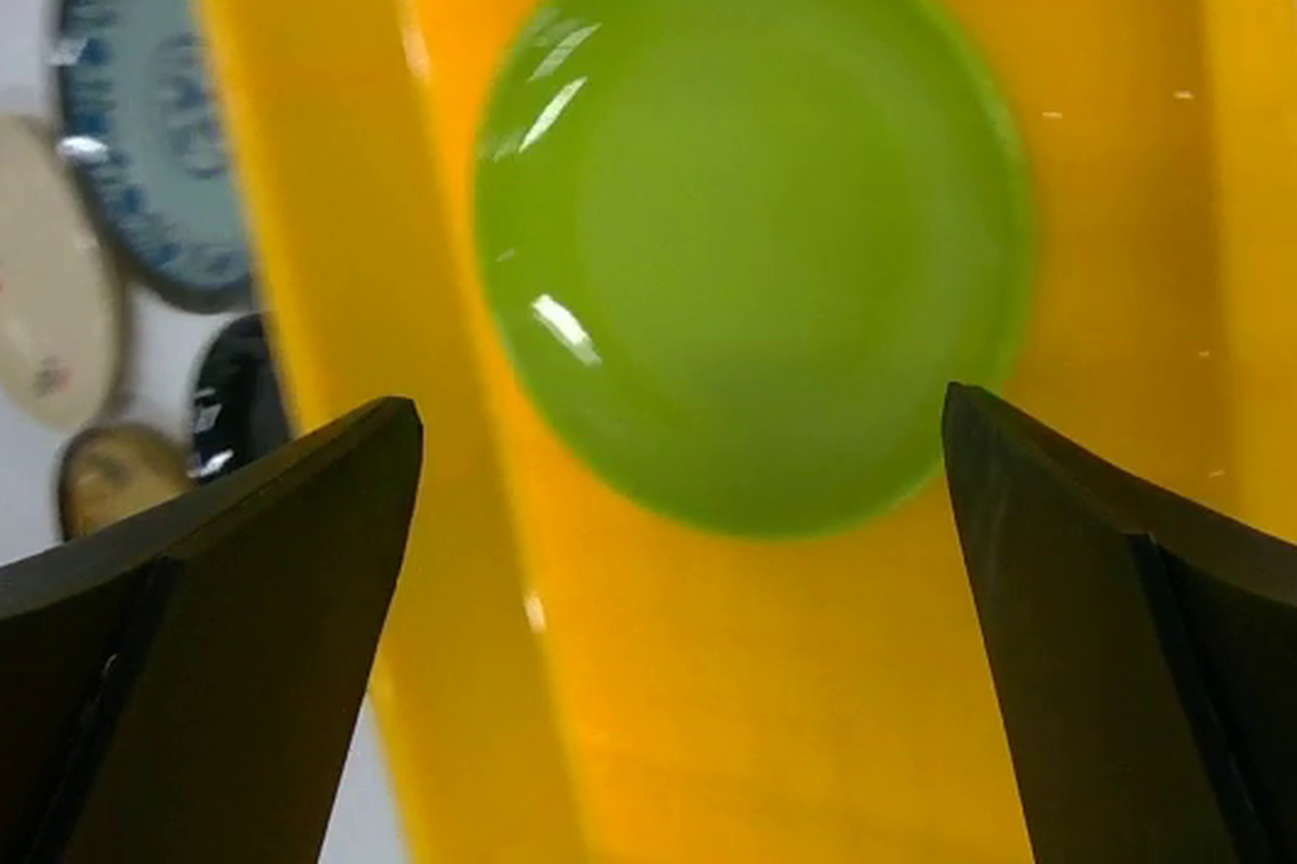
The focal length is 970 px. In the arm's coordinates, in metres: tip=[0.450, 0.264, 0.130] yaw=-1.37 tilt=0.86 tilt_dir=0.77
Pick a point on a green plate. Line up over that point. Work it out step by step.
Green plate: pixel (754, 197)
Going straight down, the gripper lands at: (897, 311)
Error right in the picture ≈ -0.037 m
Error up in the picture ≈ 0.025 m
Picture right, in the arm's axes = (cos(yaw), sin(yaw)) = (cos(-1.37), sin(-1.37)) = (0.199, -0.980)
Picture up, in the arm's axes = (-sin(yaw), cos(yaw)) = (0.980, 0.199)
Move = error right × picture right + error up × picture up = -0.037 × (0.199, -0.980) + 0.025 × (0.980, 0.199) = (0.017, 0.041) m
Goal = tip + move = (0.450, 0.264) + (0.017, 0.041) = (0.467, 0.305) m
Distance to move = √(0.017² + 0.041²) = 0.044 m
Lined up before the move (within 0.02 m)? 0.044 ≥ 0.02, so no
